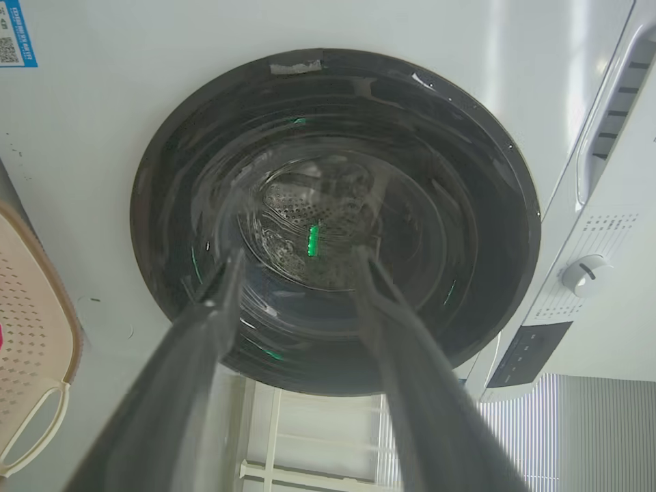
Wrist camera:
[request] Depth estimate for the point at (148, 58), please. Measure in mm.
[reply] 352 millimeters
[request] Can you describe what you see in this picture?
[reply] A white front-loading washing machine with a closed, dark round glass door is seen sideways past two blurry gripper fingers, with part of a pale perforated basket at the left edge.
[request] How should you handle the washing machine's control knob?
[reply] Grip it lightly and turn it.
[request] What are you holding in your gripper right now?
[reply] Nothing appears to be held; the gripper's fingers are apart with no object between them.
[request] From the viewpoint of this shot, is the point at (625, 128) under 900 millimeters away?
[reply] yes
